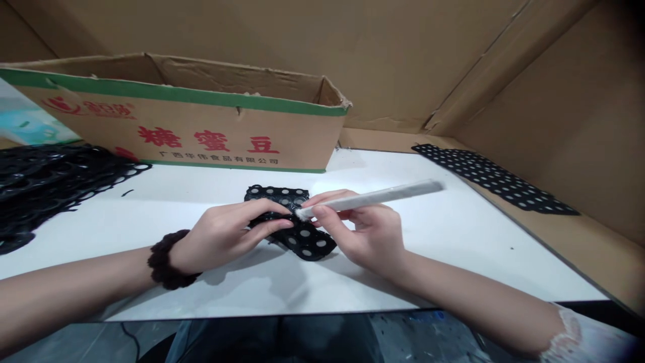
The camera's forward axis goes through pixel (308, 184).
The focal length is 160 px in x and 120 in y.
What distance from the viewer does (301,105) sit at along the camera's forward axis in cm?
20.4

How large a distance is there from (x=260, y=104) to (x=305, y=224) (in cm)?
20.3

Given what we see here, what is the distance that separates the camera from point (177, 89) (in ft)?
0.616

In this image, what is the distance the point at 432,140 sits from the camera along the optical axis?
547mm

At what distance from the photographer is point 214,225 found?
0.397 feet

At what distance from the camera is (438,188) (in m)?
0.091

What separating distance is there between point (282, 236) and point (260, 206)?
69mm

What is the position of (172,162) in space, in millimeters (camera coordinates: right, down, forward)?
(-264, -58, 309)

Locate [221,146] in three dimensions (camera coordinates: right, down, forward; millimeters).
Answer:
(-143, -84, 261)

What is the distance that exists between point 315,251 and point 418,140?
58.5 centimetres

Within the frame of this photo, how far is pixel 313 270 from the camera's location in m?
0.181

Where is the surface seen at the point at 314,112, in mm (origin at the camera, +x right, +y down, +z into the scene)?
(9, -128, 211)

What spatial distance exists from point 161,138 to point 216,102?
13.3cm

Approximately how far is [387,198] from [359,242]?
0.055 meters

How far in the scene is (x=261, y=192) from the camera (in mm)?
249

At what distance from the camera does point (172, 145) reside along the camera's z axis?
10.30 inches

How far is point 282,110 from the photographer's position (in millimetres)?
208
